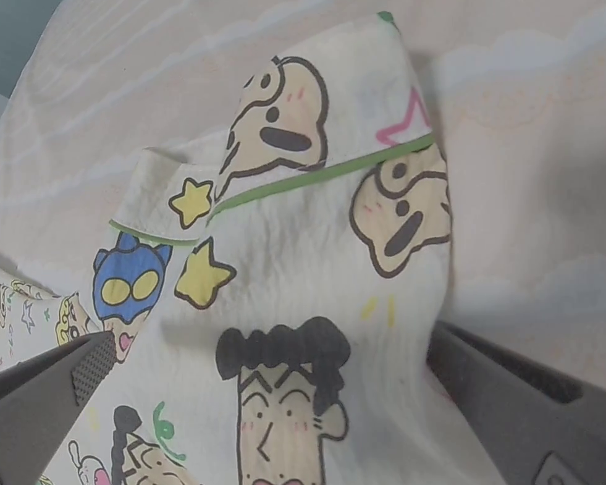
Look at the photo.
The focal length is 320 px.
### The point at (210, 421) or the point at (157, 191): which one is nearer the camera?
Checking the point at (210, 421) against the point at (157, 191), the one with less depth is the point at (210, 421).

### Depth to the point at (12, 255), please. A rough figure will do.
The photo places the point at (12, 255) at a depth of 10 inches.

### I want the one farther from the camera, the point at (85, 433) or the point at (87, 209).
Between the point at (85, 433) and the point at (87, 209), the object deeper in the scene is the point at (87, 209).

### For my depth test, please say which of the point at (437, 216) and the point at (102, 174) is the farther object.
Ranking the point at (437, 216) and the point at (102, 174) by depth, the farther comes out as the point at (102, 174).

